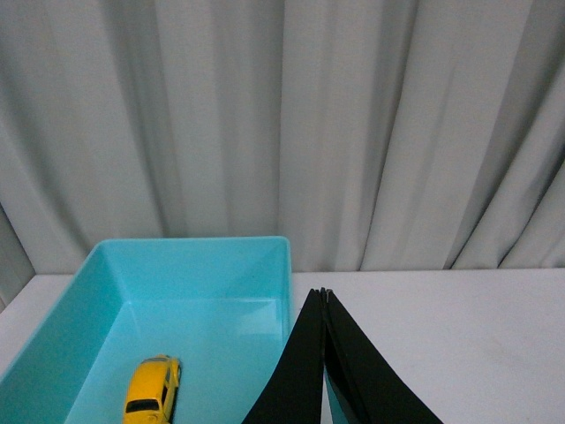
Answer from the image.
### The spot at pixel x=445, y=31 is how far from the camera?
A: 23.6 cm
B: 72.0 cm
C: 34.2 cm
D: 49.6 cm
C

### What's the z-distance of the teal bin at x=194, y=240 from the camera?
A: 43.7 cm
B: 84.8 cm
A

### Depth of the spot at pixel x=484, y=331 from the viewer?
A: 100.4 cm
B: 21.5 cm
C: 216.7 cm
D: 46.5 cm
D

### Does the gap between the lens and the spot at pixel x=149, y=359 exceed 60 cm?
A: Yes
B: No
B

